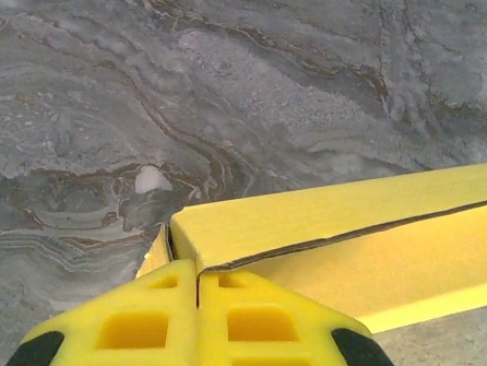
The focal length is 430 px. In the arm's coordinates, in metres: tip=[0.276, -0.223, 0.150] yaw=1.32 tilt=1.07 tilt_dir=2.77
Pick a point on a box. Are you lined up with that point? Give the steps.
Box: at (357, 235)
Where the gripper would land, going straight down: (129, 357)
Error right in the picture ≈ 0.038 m
Error up in the picture ≈ 0.012 m
Picture right, in the arm's axes = (cos(yaw), sin(yaw)) = (cos(1.32), sin(1.32)) = (0.248, 0.969)
Picture up, in the arm's axes = (-sin(yaw), cos(yaw)) = (-0.969, 0.248)
Move = error right × picture right + error up × picture up = 0.038 × (0.248, 0.969) + 0.012 × (-0.969, 0.248) = (-0.002, 0.040) m
Target = tip + move = (0.276, -0.223) + (-0.002, 0.040) = (0.274, -0.183) m
Length of the move = √((-0.002)² + 0.040²) = 0.040 m
Lined up (within 0.02 m)? 0.040 ≥ 0.02, so no
